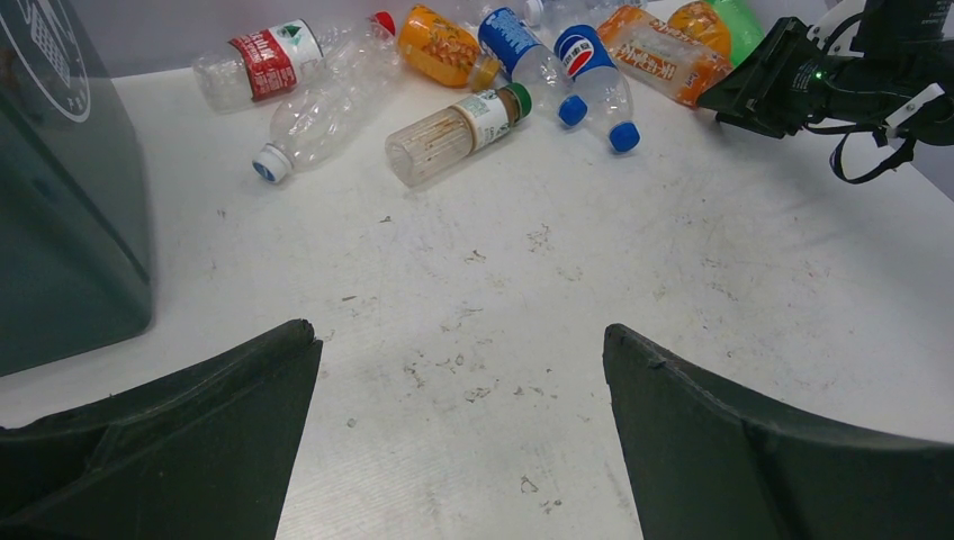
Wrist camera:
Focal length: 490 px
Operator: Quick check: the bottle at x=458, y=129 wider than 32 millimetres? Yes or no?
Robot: Yes
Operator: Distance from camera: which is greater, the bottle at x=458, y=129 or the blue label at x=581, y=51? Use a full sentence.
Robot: Of the two, the bottle at x=458, y=129 and the blue label at x=581, y=51, the farther is the blue label.
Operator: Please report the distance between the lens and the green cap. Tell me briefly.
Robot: The scene depth at the green cap is 530 millimetres.
